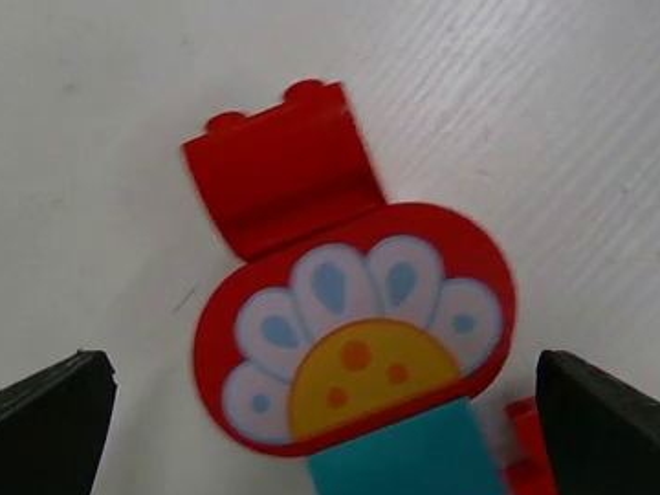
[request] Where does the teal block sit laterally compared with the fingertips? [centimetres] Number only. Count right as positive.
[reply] 1.9
